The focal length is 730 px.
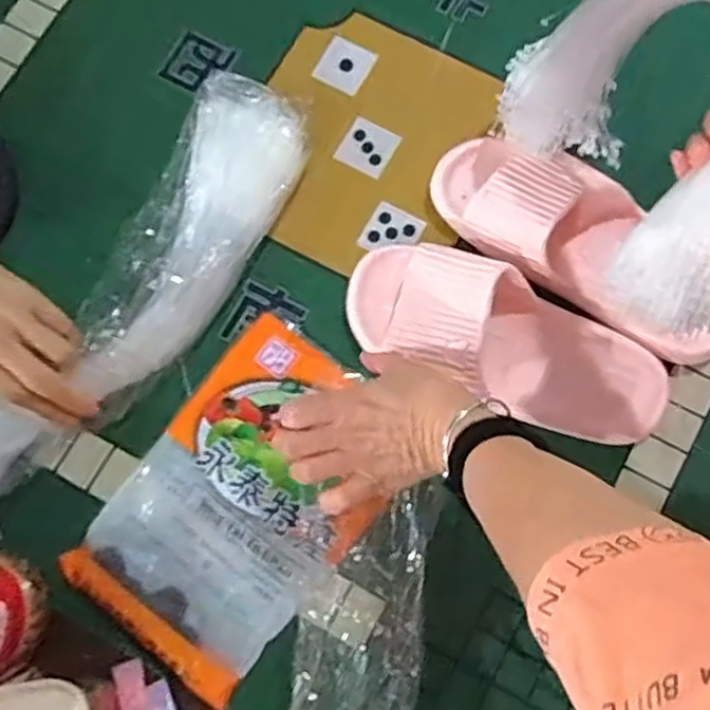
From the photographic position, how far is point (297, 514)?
58.4 cm

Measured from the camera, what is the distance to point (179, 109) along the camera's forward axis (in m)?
0.753

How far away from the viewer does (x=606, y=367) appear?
21.02 inches

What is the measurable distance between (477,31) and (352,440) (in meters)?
0.395

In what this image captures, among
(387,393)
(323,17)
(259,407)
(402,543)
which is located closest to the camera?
(387,393)

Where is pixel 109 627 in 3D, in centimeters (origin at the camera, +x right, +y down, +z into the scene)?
(-17.1, 20.1, 61.3)

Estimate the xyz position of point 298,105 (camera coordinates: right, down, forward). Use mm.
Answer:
(-40, -217, 650)

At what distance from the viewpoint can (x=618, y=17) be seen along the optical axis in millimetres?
416

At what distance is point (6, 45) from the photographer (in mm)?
730

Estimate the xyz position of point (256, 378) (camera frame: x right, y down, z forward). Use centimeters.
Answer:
(-6.8, 1.7, 61.1)

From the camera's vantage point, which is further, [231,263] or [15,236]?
[15,236]

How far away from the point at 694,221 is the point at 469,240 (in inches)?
10.73

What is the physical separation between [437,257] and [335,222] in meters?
0.119

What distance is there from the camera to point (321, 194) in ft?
2.093

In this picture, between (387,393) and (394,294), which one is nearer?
(387,393)

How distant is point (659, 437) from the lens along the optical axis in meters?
0.531

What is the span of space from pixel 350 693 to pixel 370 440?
0.176m

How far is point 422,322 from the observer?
0.552 metres

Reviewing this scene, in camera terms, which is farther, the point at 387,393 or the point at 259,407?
the point at 259,407

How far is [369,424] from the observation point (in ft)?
1.569

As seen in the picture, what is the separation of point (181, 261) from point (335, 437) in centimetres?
22.1

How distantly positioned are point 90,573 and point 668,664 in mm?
482

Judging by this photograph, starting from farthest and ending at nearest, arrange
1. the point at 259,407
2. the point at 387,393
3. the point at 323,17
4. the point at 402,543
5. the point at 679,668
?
the point at 323,17 → the point at 259,407 → the point at 402,543 → the point at 387,393 → the point at 679,668
